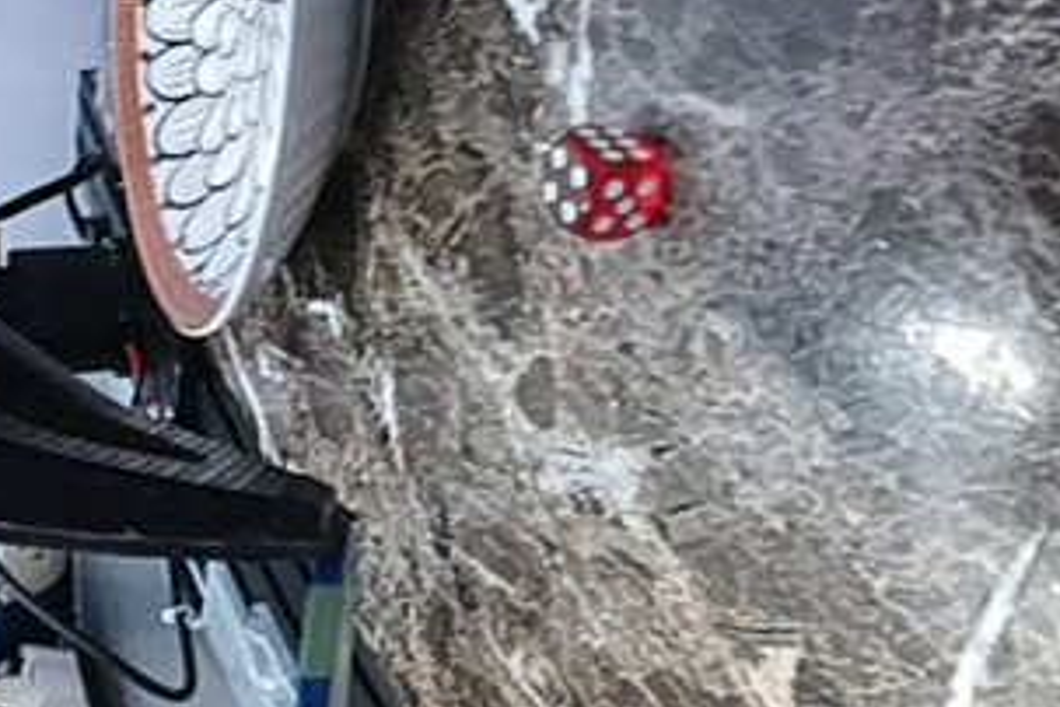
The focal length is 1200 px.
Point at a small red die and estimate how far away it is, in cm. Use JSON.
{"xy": [610, 180], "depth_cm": 20.3}
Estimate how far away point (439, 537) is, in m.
0.296
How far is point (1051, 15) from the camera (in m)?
0.140
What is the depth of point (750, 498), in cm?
19.2
